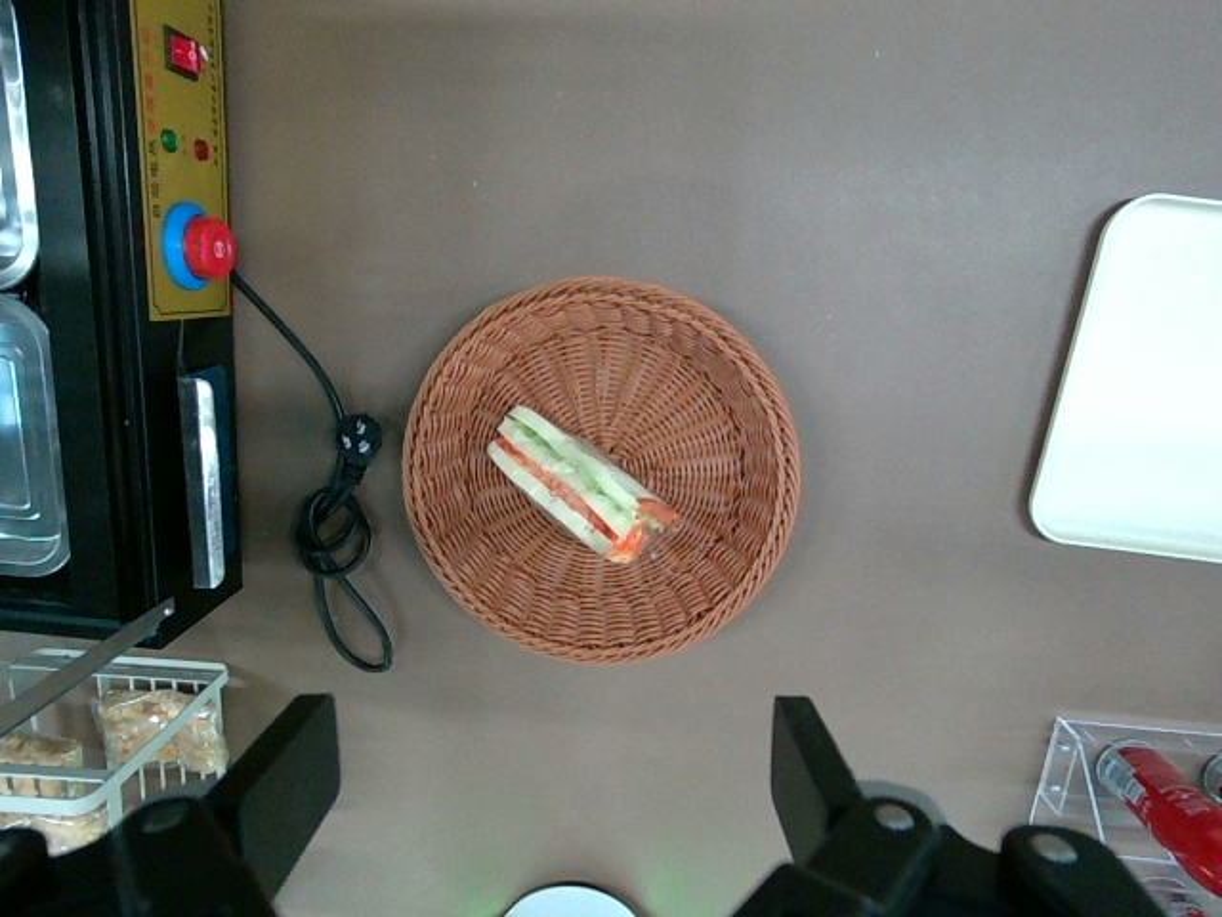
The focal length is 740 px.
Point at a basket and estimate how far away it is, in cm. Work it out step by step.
Location: (621, 362)
Edges: (403, 469), (799, 469)
Span in pixels = 799 − 403 = 396 px
Real span ≈ 29.0 cm
Distance from the camera = focal length × real span / span in pixels = 740 × 29.0 / 396 = 54.2 cm
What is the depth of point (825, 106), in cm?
52.7
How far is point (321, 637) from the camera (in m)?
0.647
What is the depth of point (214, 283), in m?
0.538
